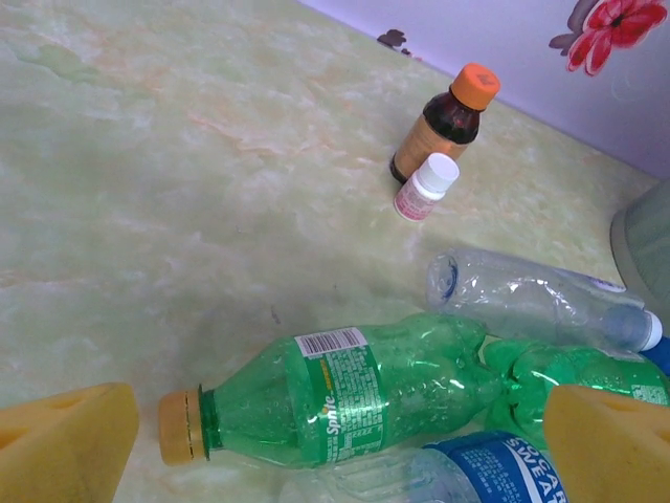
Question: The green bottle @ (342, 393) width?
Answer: Just about 5.6 cm.

